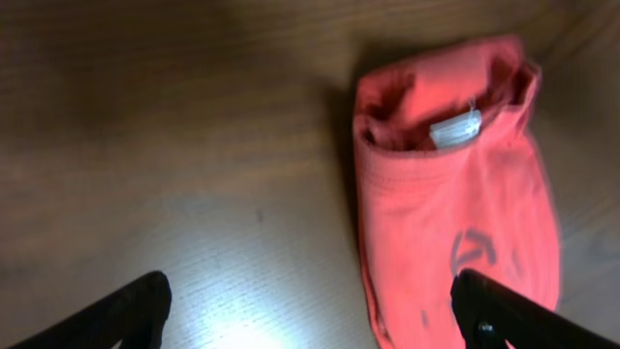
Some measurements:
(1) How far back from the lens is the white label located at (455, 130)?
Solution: The camera is 17.7 centimeters from the white label located at (455, 130).
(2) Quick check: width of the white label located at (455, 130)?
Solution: 1.6 centimeters, roughly.
